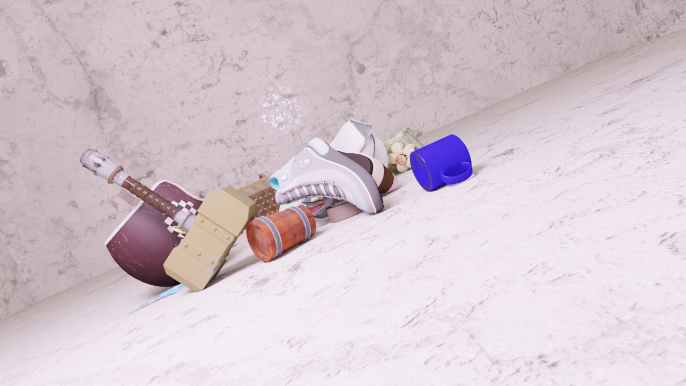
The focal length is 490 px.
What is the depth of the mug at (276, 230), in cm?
93.8
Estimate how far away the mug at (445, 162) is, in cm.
89.2
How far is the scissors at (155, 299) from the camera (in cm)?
101.2
